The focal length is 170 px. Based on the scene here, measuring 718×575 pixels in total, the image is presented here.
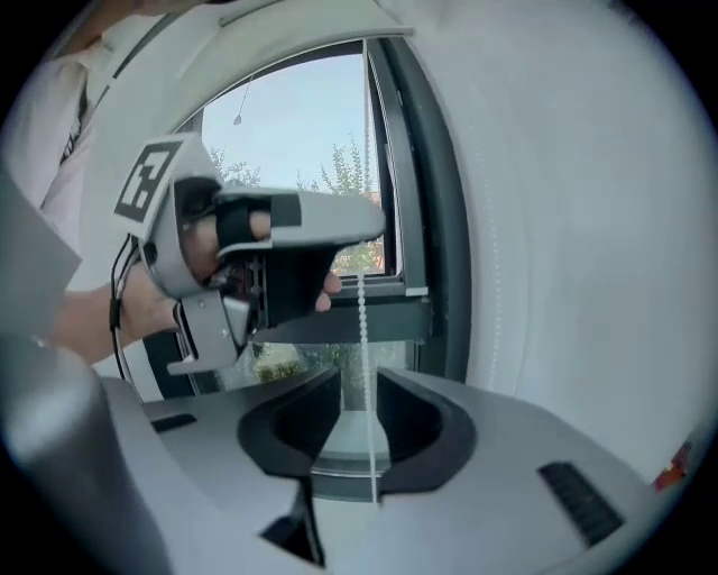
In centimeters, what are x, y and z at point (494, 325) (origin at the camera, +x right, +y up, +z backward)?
(14.5, -4.4, -15.3)

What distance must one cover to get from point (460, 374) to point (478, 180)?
0.25 meters

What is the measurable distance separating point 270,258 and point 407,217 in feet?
0.62

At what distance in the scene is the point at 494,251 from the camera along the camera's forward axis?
0.15 m

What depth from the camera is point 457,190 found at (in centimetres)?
18.4

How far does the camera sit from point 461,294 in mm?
195

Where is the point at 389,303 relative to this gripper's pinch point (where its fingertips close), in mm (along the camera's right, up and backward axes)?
(52, 24, -147)

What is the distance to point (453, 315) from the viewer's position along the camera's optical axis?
197 mm

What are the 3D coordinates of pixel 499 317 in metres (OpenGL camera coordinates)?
(0.144, -0.033, -0.144)

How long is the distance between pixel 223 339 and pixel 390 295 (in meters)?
0.20

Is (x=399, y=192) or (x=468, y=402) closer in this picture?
(x=468, y=402)

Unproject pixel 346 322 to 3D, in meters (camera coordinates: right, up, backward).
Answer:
(-0.022, -0.059, -0.261)

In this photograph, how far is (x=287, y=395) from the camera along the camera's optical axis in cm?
6.4

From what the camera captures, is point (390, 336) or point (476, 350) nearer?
point (476, 350)

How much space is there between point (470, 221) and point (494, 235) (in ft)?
0.15

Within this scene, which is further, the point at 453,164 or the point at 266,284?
the point at 453,164

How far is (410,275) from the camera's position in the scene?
0.23 meters

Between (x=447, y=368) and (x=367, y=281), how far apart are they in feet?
0.56

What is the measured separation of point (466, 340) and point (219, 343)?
258mm

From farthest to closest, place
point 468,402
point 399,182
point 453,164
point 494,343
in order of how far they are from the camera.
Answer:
point 399,182
point 453,164
point 494,343
point 468,402

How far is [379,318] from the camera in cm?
25.7

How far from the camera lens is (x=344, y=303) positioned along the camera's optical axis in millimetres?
258

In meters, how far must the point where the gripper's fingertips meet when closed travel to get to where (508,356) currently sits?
0.15

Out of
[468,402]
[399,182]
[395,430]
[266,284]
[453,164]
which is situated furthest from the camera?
[399,182]

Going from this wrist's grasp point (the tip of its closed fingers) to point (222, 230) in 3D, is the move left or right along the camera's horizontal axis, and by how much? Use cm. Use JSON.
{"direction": "left", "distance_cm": 6.7}

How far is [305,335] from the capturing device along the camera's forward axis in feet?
0.88

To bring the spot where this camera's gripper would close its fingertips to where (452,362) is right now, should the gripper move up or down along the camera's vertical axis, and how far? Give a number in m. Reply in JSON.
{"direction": "down", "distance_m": 0.051}
